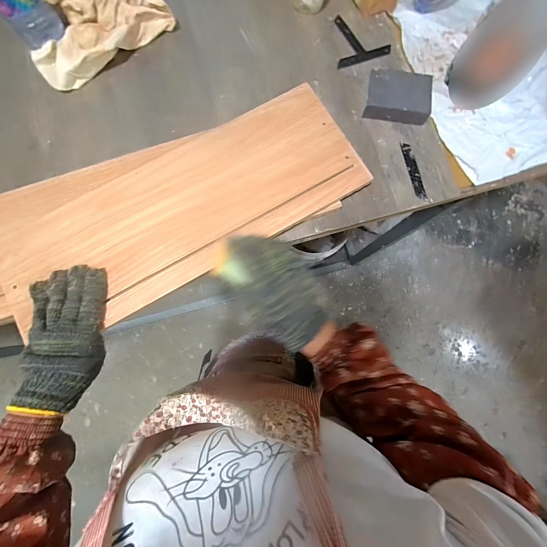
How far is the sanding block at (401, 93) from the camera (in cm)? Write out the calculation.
Opposite edges: (367, 92), (431, 100)
Physical size ≈ 10.1 cm
Size in the image = sqrt((431 - 367)^2 + (100 - 92)^2) = 64 px
Focal length ≈ 250 px
Depth = focal length * physical size / size in the image = 250 * 10.1 / 64 = 39.5 cm
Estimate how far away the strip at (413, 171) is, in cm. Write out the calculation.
Opposite edges: (404, 143), (422, 200)
Physical size ≈ 9.3 cm
Size in the image = sqrt((422 - 404)^2 + (200 - 143)^2) = 60 px
Depth = focal length * physical size / size in the image = 250 * 9.3 / 60 = 38.8 cm
